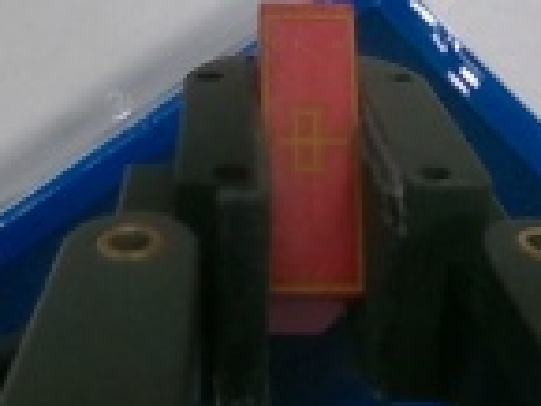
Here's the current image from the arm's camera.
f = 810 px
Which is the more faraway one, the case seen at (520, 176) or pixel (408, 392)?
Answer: The case seen at (520, 176)
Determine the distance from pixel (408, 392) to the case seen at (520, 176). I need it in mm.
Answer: Around 87 millimetres
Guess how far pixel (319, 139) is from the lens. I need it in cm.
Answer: Around 10.2 centimetres
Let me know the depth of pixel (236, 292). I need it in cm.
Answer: Around 8.8 centimetres
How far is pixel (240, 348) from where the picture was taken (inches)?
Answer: Around 3.6 inches
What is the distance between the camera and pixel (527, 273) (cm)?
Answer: Around 7.6 centimetres
